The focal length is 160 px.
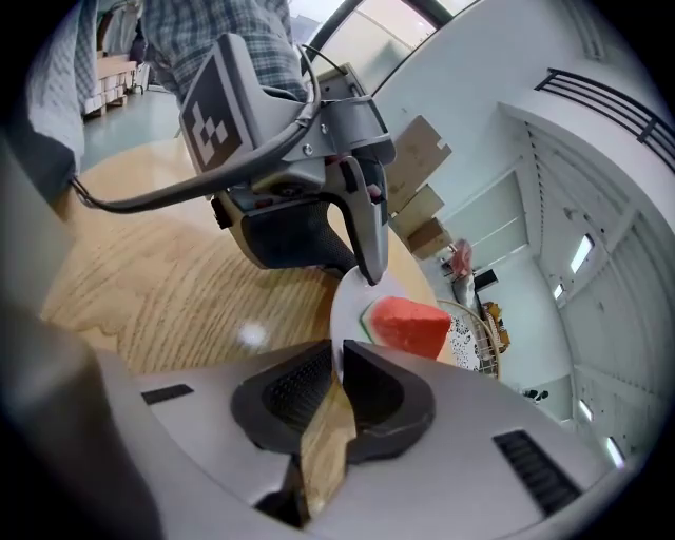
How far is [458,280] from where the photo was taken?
3.418 m

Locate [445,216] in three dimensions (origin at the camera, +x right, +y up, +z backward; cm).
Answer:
(211.4, 92.6, -271.1)

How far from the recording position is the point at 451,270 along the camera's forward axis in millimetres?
3448

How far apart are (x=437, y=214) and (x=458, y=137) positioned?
1431 mm

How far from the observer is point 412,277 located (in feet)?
0.885

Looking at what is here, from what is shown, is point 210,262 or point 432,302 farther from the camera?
point 432,302

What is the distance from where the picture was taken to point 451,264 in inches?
132.54

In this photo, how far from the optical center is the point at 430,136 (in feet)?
4.822

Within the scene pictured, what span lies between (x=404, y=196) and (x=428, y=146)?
768 millimetres

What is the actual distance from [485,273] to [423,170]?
4.397 meters

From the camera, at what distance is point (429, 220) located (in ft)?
8.865

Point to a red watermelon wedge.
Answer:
(408, 325)

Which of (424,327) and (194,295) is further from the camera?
(424,327)

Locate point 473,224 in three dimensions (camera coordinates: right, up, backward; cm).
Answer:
(308.6, 90.9, -293.9)

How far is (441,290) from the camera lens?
2.924 m

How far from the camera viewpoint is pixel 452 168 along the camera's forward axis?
76.39 inches

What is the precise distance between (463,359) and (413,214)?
8.762 ft

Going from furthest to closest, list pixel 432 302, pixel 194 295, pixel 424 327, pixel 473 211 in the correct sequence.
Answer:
pixel 473 211 → pixel 432 302 → pixel 424 327 → pixel 194 295

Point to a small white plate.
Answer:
(347, 301)
